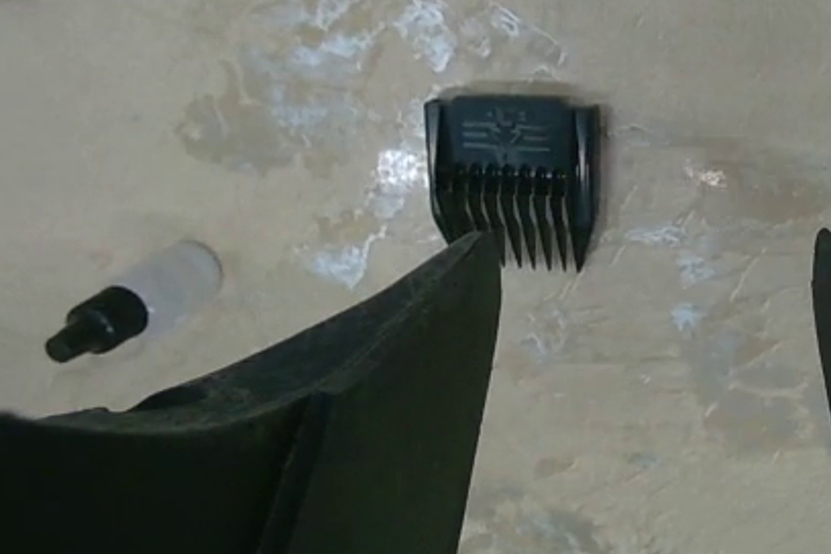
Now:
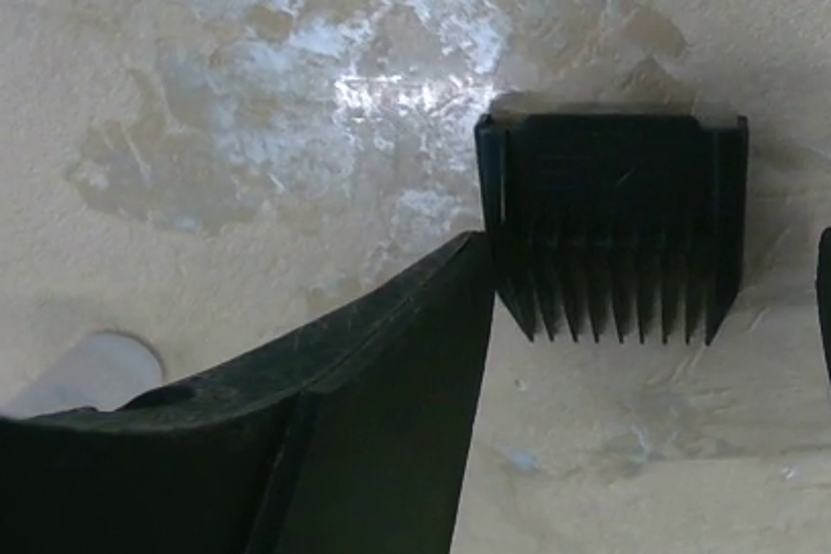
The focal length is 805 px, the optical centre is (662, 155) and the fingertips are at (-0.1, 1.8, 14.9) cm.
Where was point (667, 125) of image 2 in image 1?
[545, 105]
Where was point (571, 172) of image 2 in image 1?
[484, 134]
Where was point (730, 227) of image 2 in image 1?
[593, 181]
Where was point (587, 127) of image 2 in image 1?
[494, 104]
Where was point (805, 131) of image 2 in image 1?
[642, 117]
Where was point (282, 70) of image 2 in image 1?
[315, 65]
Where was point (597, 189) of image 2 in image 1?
[500, 147]
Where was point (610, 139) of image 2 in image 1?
[509, 113]
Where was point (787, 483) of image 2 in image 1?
[645, 388]
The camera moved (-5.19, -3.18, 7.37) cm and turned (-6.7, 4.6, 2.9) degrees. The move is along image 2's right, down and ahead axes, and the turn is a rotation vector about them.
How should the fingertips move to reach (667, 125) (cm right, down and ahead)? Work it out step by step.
In image 1: (545, 105)
Lens distortion: small
Without the rotation = (545, 105) rotated by (6.7, -4.6, -2.9) degrees = (471, 16)
Shift in x = 471 - 667 = -196 px
Pixels from centre = 471 - 662 = -191 px
Depth = (focal length * move right - pixels from centre * move ahead) / shift = (805 * (-5.19) - (-191) * 7.37) / (-196) = (-4177.95 - (-1407.67)) / (-196) = -2770.28 / (-196) = 14.1 cm
Right of the camera = (x - centre x) * depth / focal length = (667 - 662) * 14.1 / 805 = 0.1 cm
Down from the camera = (y - centre y) * depth / focal length = (125 - 155) * 14.1 / 805 = -0.5 cm
Offset = (right, down, depth) - fingertips = (0.1, -0.5, 14.1) - (-0.1, 1.8, 14.9) = (0.2, -2.3, -0.8) cm
Would closing now pinch that exact spot? no
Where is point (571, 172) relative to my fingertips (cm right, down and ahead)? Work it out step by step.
In image 1: (484, 134)
Lens distortion: small
Without the rotation = (484, 134) rotated by (6.7, -4.6, -2.9) degrees = (409, 49)
Shift in x = 409 - 571 = -162 px
Pixels from centre = 409 - 662 = -253 px
Depth = (focal length * move right - pixels from centre * move ahead) / shift = (805 * (-5.19) - (-253) * 7.37) / (-162) = (-4177.95 - (-1864.61)) / (-162) = -2313.34 / (-162) = 14.3 cm
Right of the camera = (x - centre x) * depth / focal length = (571 - 662) * 14.3 / 805 = -1.6 cm
Down from the camera = (y - centre y) * depth / focal length = (172 - 155) * 14.3 / 805 = 0.3 cm
Offset = (right, down, depth) - fingertips = (-1.6, 0.3, 14.3) - (-0.1, 1.8, 14.9) = (-1.5, -1.5, -0.6) cm
Would closing now pinch that exact spot? maybe
